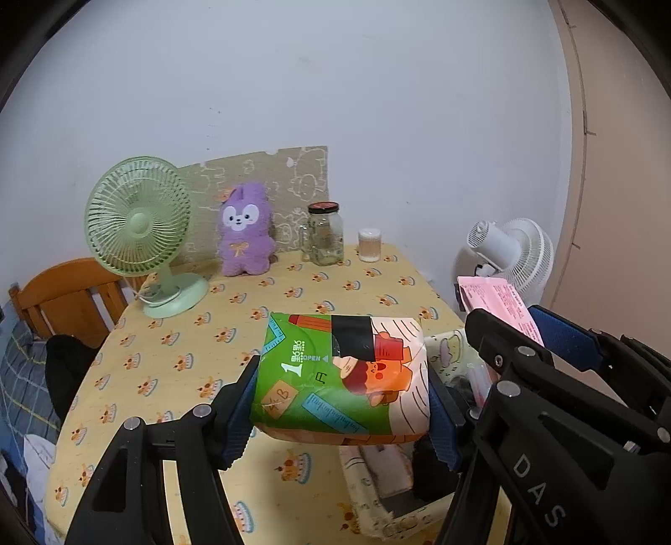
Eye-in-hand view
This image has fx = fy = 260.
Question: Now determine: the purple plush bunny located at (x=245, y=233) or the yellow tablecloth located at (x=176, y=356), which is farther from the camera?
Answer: The purple plush bunny.

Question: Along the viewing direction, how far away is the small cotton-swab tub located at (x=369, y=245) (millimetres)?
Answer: Around 610 millimetres.

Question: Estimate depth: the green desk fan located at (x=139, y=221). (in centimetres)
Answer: Around 31.8 centimetres.

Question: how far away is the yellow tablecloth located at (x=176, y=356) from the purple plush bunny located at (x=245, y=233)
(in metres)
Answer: Around 0.314 metres.

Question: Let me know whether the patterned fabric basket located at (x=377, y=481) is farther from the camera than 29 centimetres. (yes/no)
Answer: No.

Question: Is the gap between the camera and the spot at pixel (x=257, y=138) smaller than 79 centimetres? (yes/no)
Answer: Yes.

